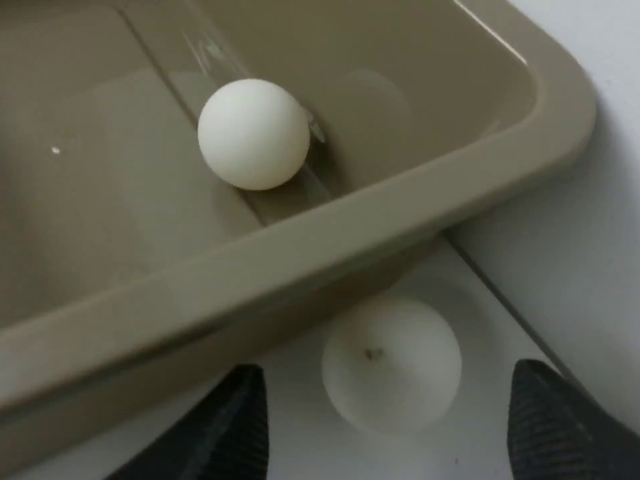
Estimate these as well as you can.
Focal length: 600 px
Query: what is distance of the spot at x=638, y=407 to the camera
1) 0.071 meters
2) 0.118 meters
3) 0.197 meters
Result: 3
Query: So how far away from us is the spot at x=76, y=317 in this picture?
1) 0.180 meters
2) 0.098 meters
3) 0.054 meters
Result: 2
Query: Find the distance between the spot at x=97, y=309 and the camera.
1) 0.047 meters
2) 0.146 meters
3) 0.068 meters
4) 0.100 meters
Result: 4
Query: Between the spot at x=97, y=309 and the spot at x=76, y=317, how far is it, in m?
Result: 0.003 meters
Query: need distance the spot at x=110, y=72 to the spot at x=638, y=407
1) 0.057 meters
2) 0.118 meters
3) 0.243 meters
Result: 3
